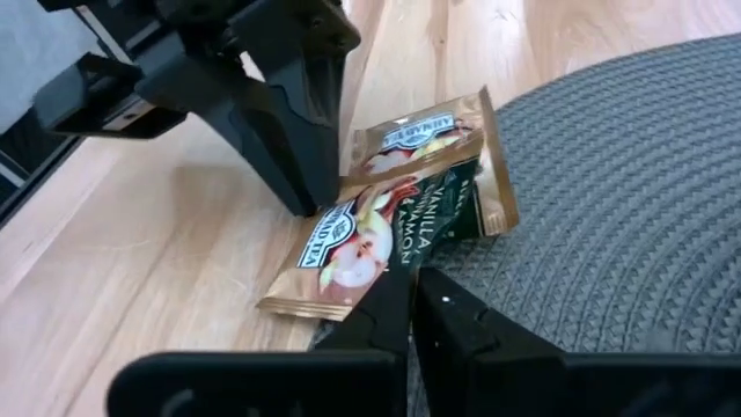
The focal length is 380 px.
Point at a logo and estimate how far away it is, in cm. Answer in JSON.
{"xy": [332, 231], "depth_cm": 14.1}
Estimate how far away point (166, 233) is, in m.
0.167
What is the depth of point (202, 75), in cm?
14.4
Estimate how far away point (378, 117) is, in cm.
18.4
